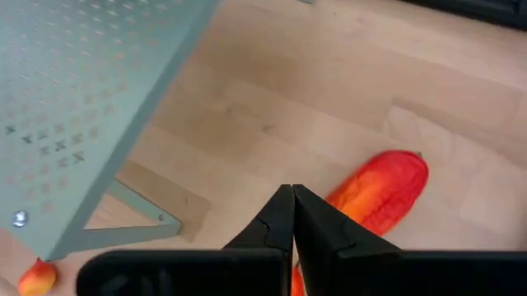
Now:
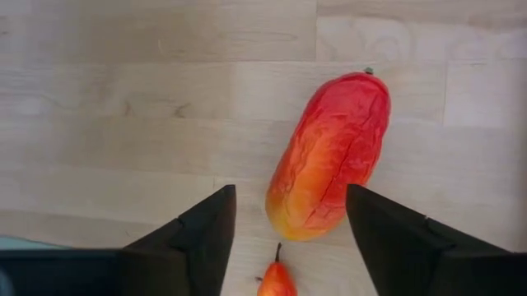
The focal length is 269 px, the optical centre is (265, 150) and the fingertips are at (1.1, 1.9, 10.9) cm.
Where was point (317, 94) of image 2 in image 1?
[378, 155]
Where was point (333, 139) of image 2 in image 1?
[382, 188]
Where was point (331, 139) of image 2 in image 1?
[381, 187]
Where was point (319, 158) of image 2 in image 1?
[369, 196]
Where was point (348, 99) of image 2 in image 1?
[400, 166]
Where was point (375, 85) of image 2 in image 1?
[423, 164]
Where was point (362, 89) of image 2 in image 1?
[412, 163]
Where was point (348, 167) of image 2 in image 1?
[386, 210]
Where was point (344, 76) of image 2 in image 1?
[402, 150]
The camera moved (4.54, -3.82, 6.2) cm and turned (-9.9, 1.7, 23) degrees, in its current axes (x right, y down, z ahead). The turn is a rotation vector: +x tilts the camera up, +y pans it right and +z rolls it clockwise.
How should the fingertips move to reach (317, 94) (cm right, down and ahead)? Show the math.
Same point in image 1: (378, 155)
Lens distortion: small
With the camera's turn undone = (378, 155) rotated by (9.9, -1.7, -23) degrees = (355, 66)
Disparity in x = 355 - 317 = 38 px
Pixels from centre = 355 - 265 = 90 px
Depth = (focal length × move right - pixels from centre × move ahead) / disparity = (269 × 4.54 - 90 × 6.2) / 38 = (1221.26 - 558) / 38 = 663.26 / 38 = 17.5 cm
Right of the camera = (x - centre x) × depth / focal length = (317 - 265) × 17.5 / 269 = 3.4 cm
Down from the camera = (y - centre y) × depth / focal length = (94 - 150) × 17.5 / 269 = -3.6 cm
Offset = (right, down, depth) - fingertips = (3.4, -3.6, 17.5) - (1.1, 1.9, 10.9) = (2.3, -5.5, 6.6) cm
Between the fingers? no
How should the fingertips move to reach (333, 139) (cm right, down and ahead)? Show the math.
Same point in image 1: (382, 188)
Lens distortion: small
With the camera's turn undone = (382, 188) rotated by (9.9, -1.7, -23) degrees = (370, 96)
Disparity in y = 96 - 139 = -43 px
Pixels from centre = 96 - 150 = -54 px
Depth = (focal length × move down - pixels from centre × move ahead) / disparity = (269 × (-3.82) - (-54) × 6.2) / (-43) = (-1027.58 - (-334.8)) / (-43) = -692.78 / (-43) = 16.1 cm
Right of the camera = (x - centre x) × depth / focal length = (333 - 265) × 16.1 / 269 = 4.1 cm
Down from the camera = (y - centre y) × depth / focal length = (139 - 150) × 16.1 / 269 = -0.7 cm
Offset = (right, down, depth) - fingertips = (4.1, -0.7, 16.1) - (1.1, 1.9, 10.9) = (3.0, -2.6, 5.2) cm
Between the fingers? no
